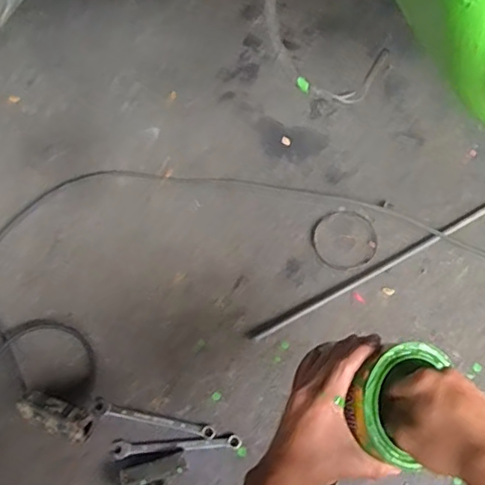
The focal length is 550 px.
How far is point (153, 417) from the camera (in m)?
0.700
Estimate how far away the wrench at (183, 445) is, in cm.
68.9
